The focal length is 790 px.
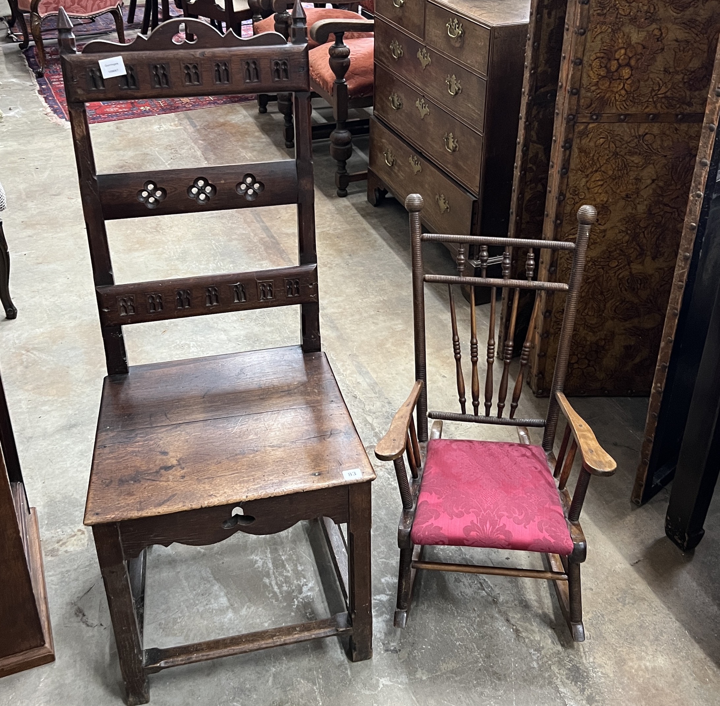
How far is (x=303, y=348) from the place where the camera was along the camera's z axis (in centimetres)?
216

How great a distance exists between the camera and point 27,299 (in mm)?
3566

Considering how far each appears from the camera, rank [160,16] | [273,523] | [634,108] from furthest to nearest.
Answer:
[160,16] → [634,108] → [273,523]

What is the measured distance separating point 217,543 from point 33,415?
1.05 meters

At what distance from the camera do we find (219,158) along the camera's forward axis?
4988 millimetres

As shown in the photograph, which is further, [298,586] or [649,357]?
[649,357]

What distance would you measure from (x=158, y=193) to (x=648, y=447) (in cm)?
158

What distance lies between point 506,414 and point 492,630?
0.87 metres

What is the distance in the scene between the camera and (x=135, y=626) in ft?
5.82

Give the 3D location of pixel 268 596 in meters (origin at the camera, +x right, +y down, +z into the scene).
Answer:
(-0.25, 0.67, 2.19)

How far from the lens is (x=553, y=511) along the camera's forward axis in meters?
1.91

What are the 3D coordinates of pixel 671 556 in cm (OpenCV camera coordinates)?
(90, 59, 230)

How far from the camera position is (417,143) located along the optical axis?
3695 millimetres

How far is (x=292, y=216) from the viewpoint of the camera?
4.40m

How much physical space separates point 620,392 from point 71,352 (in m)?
2.16

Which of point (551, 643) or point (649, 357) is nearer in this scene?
point (551, 643)

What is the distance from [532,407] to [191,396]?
139cm

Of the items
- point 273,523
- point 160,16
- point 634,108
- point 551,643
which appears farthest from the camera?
point 160,16

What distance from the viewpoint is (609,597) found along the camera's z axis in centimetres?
217

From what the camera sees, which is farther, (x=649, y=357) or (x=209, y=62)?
(x=649, y=357)

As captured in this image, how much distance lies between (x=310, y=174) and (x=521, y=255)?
1365 mm

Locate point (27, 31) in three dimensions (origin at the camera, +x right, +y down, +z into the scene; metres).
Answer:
(-3.03, -2.93, 7.24)

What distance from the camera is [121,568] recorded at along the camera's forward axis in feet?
5.52
